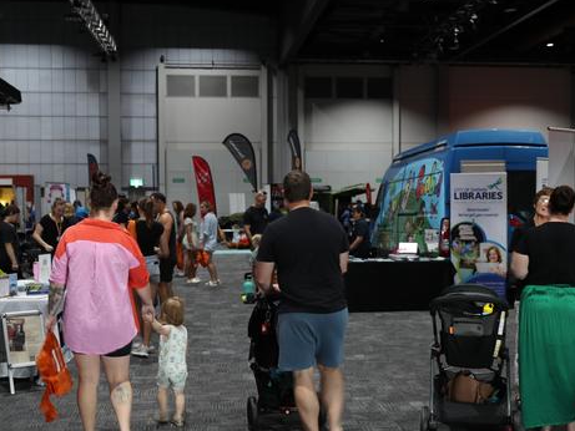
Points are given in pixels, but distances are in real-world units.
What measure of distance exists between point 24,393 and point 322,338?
9.24 feet

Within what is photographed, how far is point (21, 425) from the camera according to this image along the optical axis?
4517 mm

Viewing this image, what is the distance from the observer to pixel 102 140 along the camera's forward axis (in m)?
24.9

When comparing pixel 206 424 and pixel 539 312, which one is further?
pixel 206 424

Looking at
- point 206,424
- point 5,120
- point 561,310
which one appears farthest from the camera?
point 5,120

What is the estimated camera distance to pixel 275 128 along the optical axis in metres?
25.0

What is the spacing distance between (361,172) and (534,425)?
69.4 ft

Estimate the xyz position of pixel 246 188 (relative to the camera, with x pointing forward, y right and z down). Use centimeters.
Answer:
(2557, -143, -93)

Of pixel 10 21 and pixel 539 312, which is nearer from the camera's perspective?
pixel 539 312

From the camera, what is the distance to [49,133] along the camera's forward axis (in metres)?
24.6

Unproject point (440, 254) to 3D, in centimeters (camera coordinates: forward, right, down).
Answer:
(910, 190, 49)

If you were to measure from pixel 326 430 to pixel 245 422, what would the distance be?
536 millimetres

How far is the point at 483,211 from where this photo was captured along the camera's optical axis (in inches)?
341

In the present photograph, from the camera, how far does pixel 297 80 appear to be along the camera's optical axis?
2452cm

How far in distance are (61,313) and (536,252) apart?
2.49 metres

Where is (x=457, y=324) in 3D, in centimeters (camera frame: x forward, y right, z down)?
(395, 91, 59)

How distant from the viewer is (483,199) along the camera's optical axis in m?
8.63

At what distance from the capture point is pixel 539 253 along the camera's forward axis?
3.71 m

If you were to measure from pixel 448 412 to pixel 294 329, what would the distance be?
1.07m

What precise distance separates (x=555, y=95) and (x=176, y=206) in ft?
54.8

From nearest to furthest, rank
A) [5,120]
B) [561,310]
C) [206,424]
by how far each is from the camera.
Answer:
1. [561,310]
2. [206,424]
3. [5,120]

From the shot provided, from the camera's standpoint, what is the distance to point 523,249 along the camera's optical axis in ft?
12.4

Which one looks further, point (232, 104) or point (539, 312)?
point (232, 104)
